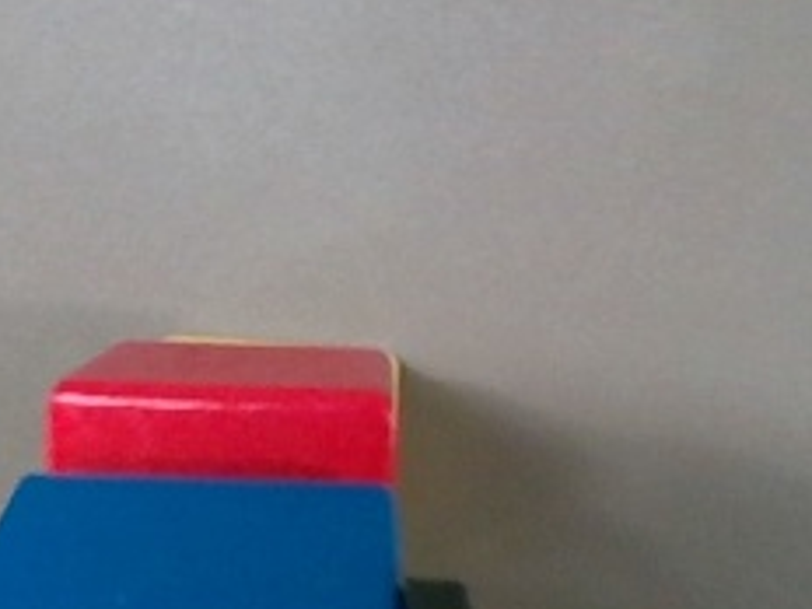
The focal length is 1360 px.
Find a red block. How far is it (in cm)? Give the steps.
Location: (162, 404)
Edge pixels: (51, 405), (397, 414)
Span in pixels = sqrt((397 - 51)^2 + (414 - 405)^2) = 346 px
True span: about 4.8 cm
Depth = focal length * true span / span in pixels = 1360 * 4.8 / 346 = 18.9 cm
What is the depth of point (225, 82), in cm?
28.4
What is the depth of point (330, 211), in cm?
28.2
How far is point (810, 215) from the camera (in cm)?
27.5
